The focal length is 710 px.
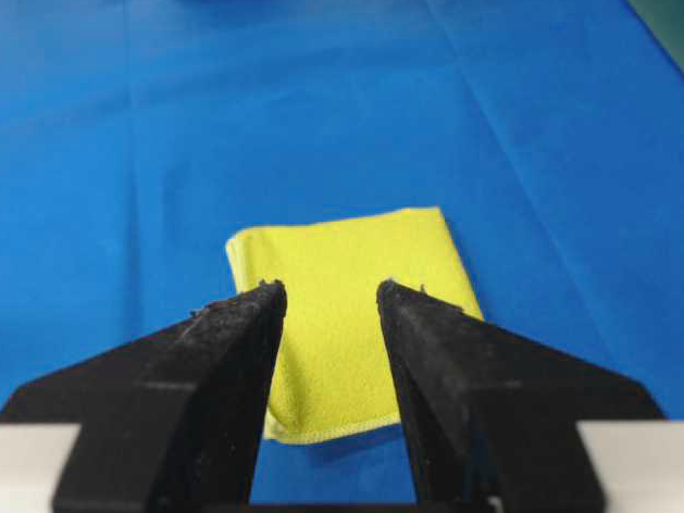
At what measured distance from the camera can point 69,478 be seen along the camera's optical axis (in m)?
0.08

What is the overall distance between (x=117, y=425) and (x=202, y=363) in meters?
0.02

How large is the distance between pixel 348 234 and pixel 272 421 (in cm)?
13.7

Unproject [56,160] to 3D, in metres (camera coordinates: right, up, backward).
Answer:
(-0.225, 0.076, -0.556)

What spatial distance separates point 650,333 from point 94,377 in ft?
1.29

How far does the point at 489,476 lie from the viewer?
0.08 metres

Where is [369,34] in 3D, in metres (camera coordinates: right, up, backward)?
(0.025, 0.202, -0.646)

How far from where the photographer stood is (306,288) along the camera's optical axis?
0.43 metres

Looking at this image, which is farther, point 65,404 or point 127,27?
point 127,27

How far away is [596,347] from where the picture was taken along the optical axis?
0.41 m

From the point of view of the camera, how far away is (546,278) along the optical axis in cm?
44.8

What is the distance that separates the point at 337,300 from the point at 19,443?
14.06 inches

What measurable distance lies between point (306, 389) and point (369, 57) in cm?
34.1

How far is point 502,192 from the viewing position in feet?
1.65

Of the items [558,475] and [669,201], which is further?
[669,201]

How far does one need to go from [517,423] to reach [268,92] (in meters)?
0.55

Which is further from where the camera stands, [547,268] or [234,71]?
[234,71]

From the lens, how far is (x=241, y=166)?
1.764 feet

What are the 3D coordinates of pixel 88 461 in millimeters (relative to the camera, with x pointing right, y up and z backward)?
(-27, -22, -76)

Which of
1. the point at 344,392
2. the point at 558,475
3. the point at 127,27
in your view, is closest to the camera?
the point at 558,475

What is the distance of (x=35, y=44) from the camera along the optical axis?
67.0 centimetres

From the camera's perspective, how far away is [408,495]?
0.36m

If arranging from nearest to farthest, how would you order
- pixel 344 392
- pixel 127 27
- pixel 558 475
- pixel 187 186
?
1. pixel 558 475
2. pixel 344 392
3. pixel 187 186
4. pixel 127 27
